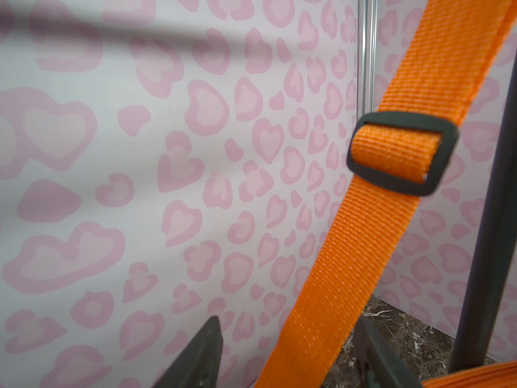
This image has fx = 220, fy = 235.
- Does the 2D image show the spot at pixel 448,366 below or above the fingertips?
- below
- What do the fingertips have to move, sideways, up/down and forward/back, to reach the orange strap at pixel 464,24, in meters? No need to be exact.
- 0.05 m to the right, 0.10 m up and 0.01 m forward
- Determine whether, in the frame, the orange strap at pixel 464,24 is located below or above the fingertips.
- above
